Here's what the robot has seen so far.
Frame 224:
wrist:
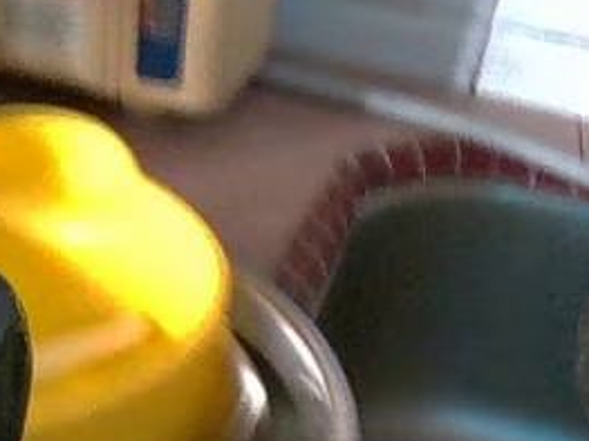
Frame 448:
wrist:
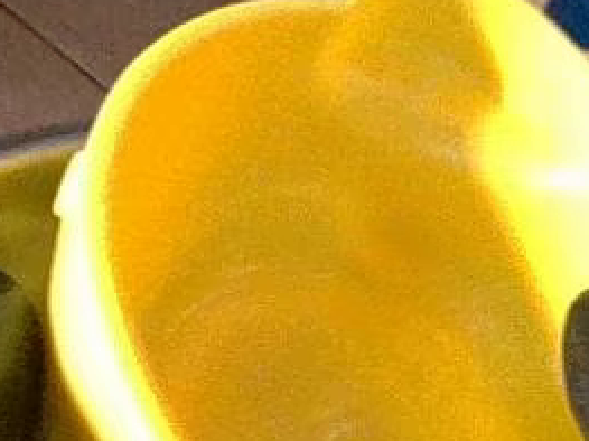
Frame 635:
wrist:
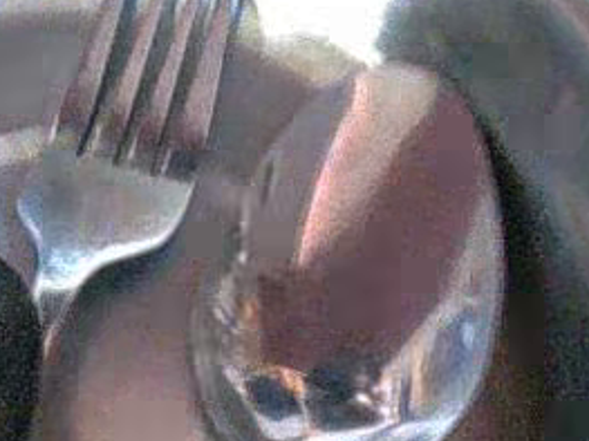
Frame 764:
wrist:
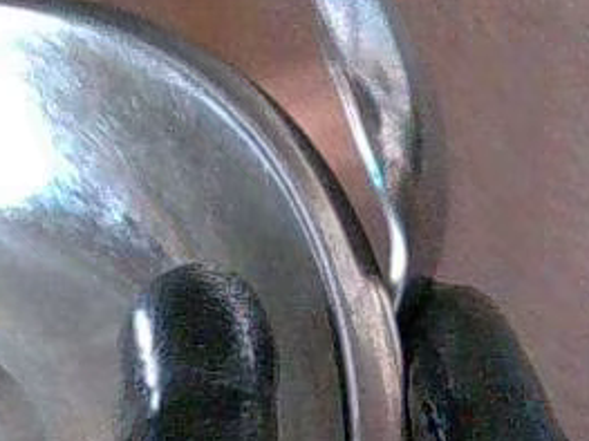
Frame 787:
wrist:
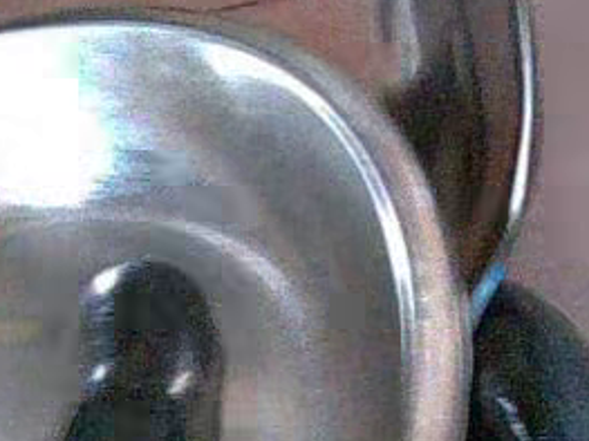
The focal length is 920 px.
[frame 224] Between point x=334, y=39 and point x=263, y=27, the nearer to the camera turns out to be point x=263, y=27.
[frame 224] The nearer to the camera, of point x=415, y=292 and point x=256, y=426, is point x=256, y=426.
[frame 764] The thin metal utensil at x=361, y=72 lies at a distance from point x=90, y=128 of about 0.05 m.
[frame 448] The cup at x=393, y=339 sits 0.15 m from the camera.
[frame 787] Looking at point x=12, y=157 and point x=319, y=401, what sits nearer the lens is point x=319, y=401.
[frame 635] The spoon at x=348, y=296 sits 0.12 m from the camera.
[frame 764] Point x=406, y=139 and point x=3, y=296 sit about 0.08 m from each other.
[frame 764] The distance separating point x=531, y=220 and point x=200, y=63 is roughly 0.06 m.
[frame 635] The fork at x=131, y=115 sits 0.14 m from the camera.
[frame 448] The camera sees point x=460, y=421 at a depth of 0.14 m.
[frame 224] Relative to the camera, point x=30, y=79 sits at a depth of 0.38 m.
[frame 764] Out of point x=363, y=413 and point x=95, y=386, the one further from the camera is point x=95, y=386.
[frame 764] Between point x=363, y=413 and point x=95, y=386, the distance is 0.06 m.
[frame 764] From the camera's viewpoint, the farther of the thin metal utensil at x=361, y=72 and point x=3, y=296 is point x=3, y=296.
